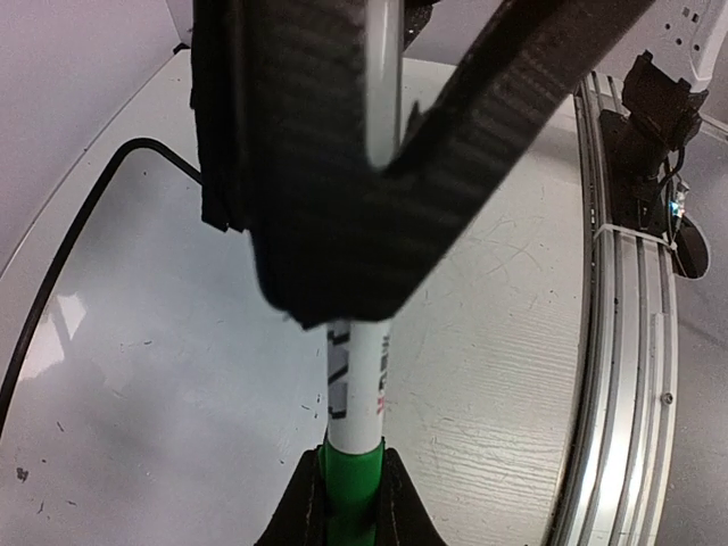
The range from the camera to point 206,243 is 209 mm.
Of point 484,329 and point 168,267, the camera is farther from point 484,329.
Measured in 3D, the distance from point 168,267 to point 466,262 is 260 mm.
The depth of point 670,405 is 246 mm.
From the lens, point 72,295 is about 144 mm away.
The camera is separated from point 650,478 by 221 mm.
